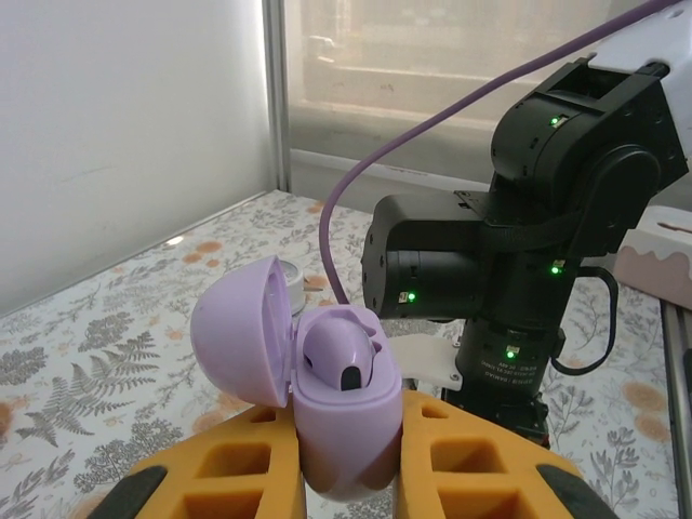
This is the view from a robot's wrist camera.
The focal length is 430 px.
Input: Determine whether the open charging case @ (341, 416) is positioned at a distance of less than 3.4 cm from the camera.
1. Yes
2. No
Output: 2. No
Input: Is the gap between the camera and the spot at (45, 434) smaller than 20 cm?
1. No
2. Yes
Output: 1. No
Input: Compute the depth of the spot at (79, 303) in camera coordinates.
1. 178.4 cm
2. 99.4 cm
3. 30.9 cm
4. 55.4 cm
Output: 4. 55.4 cm
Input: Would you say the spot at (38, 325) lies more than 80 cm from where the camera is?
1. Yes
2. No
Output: 2. No
